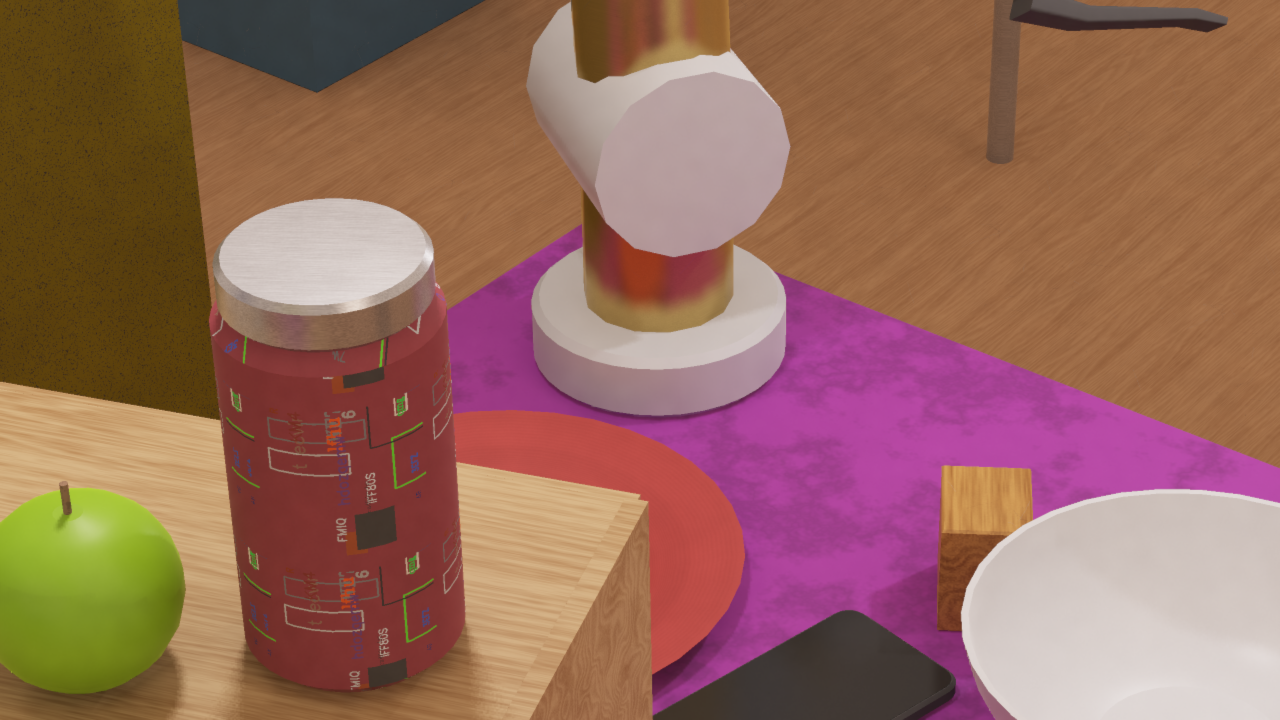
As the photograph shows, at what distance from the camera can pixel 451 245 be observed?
2964mm

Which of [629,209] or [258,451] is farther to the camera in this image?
[629,209]

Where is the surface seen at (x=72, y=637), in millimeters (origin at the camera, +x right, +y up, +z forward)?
(-159, -78, 846)

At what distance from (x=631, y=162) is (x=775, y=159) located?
0.073 meters

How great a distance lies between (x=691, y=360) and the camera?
146.7 centimetres

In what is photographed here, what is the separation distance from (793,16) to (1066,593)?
2116 mm

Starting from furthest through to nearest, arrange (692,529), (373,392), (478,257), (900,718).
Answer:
(478,257), (692,529), (900,718), (373,392)

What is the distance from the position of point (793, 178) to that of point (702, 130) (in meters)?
1.659

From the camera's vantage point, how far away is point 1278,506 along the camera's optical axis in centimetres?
130.2

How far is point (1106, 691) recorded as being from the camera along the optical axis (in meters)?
1.295

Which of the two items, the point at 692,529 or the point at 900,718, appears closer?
the point at 900,718

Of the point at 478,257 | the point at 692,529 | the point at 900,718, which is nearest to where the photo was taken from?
the point at 900,718

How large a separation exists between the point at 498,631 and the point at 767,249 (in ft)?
6.768

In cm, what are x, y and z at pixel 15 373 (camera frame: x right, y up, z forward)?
(-38.0, -0.8, 183.6)

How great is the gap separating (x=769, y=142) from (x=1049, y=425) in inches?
7.83

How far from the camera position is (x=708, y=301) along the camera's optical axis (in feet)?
4.877

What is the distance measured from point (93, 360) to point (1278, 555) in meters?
0.853

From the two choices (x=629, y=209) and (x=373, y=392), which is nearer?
(x=373, y=392)

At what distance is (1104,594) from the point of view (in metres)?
1.313

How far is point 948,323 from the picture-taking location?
2829mm

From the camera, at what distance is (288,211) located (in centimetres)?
84.4

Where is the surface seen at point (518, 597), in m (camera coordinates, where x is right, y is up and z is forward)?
(-0.037, -0.072, 0.913)

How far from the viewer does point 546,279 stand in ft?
5.015
